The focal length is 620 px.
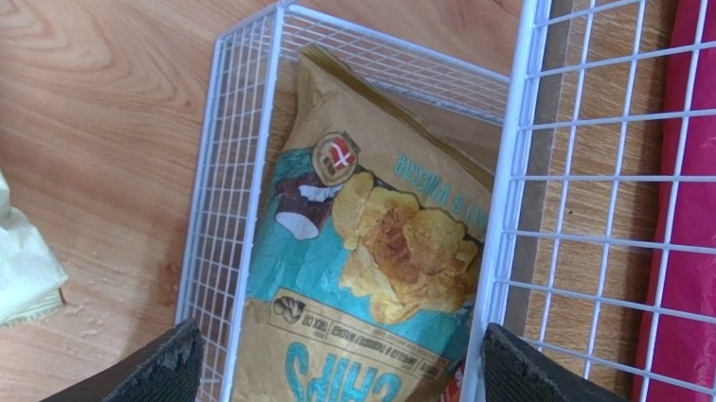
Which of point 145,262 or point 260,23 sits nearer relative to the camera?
point 260,23

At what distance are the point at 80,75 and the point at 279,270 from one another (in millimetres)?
144

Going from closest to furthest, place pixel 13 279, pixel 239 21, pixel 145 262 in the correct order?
pixel 13 279, pixel 145 262, pixel 239 21

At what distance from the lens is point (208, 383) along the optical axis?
0.294 metres

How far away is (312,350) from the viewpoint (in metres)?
0.356

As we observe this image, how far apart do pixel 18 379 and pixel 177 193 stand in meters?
0.128

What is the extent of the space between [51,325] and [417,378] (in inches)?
8.75

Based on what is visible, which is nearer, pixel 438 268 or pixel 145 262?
pixel 145 262

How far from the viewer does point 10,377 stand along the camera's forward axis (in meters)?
0.302

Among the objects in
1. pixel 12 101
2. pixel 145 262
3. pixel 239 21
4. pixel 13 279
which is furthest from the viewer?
pixel 239 21

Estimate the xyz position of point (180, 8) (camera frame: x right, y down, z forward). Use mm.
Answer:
(-98, -105, 347)

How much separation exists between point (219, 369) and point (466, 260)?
176 mm

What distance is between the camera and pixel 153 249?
341 mm

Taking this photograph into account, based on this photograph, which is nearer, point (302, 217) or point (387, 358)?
point (302, 217)

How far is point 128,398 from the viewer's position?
0.318 feet

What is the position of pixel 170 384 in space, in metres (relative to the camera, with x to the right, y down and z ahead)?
(-0.038, 0.037, 0.120)

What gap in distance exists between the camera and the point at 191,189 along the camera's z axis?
0.352m

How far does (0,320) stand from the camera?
240 millimetres

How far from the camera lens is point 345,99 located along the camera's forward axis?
0.341 meters

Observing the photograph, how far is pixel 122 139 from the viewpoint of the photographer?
33.1 cm

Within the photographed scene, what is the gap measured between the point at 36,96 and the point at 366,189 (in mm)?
177

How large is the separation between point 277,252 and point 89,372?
122mm

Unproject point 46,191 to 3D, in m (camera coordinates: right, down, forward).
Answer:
(-0.159, -0.005, 0.311)
